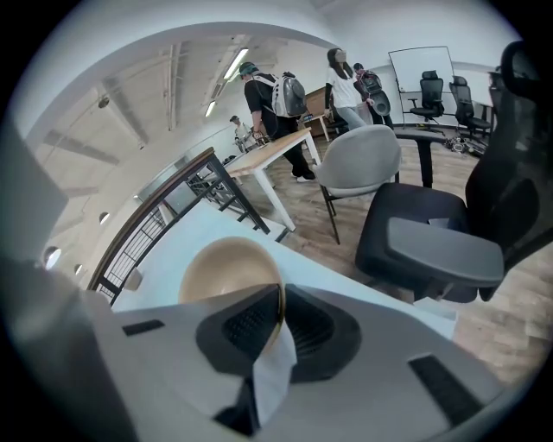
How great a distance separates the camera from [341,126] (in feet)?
8.410

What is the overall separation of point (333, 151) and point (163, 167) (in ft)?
20.542

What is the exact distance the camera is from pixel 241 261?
0.134 meters

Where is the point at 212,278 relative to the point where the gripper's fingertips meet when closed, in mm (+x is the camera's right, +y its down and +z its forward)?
(-70, 11, 25)

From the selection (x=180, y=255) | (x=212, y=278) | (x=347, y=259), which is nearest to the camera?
(x=212, y=278)

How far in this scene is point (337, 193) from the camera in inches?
28.23

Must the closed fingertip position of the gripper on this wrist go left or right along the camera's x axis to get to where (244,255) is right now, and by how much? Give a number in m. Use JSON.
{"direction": "left", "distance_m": 0.031}

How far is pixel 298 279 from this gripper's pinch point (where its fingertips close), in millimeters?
52

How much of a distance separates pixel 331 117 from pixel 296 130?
2.307 metres

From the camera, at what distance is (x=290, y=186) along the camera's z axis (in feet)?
6.629

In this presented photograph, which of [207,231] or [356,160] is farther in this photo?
[356,160]

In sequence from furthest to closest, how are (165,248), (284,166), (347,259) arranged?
(284,166) > (347,259) > (165,248)

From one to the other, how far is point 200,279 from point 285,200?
1.719 metres

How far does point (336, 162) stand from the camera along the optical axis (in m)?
0.465

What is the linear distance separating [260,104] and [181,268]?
5.266ft

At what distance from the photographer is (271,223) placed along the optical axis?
4.805 ft

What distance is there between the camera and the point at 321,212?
51.63 inches

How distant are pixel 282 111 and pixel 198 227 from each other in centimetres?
138.0

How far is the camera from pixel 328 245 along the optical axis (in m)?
1.020

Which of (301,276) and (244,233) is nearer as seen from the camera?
(301,276)

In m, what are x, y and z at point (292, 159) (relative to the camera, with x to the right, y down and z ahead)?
(0.155, -0.846, 1.656)

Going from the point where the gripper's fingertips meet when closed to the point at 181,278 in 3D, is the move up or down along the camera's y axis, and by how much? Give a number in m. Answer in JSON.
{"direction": "down", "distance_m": 0.078}

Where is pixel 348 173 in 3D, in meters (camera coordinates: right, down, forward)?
(0.274, -0.198, 0.477)

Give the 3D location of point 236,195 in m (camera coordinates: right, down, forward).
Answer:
(-0.358, -0.211, 1.003)

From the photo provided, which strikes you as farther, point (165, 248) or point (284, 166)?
point (284, 166)

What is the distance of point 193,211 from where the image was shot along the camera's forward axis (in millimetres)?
641
